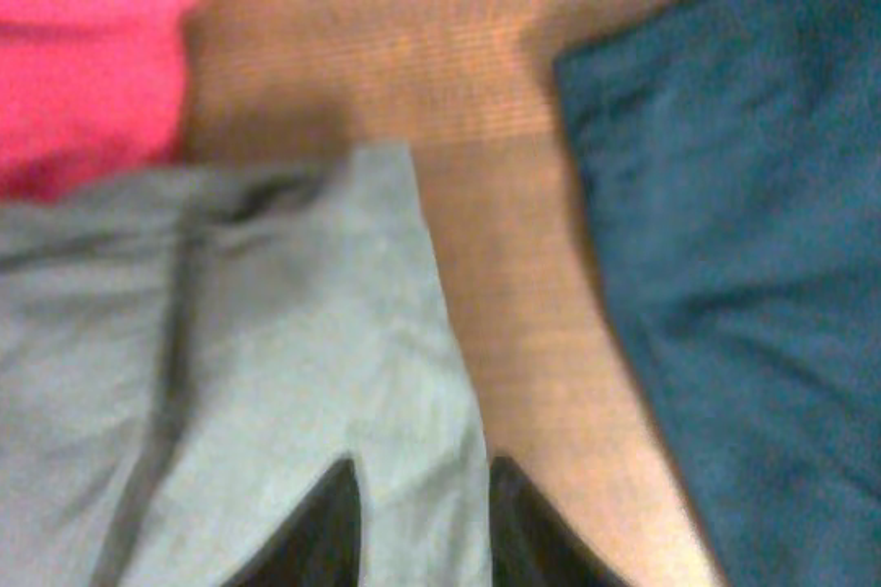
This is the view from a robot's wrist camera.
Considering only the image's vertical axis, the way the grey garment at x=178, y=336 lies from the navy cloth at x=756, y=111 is down.
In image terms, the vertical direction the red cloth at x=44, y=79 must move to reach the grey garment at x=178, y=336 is down.
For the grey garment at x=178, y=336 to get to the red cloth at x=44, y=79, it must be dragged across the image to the left.
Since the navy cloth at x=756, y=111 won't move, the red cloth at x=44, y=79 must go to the right in the image to meet it.
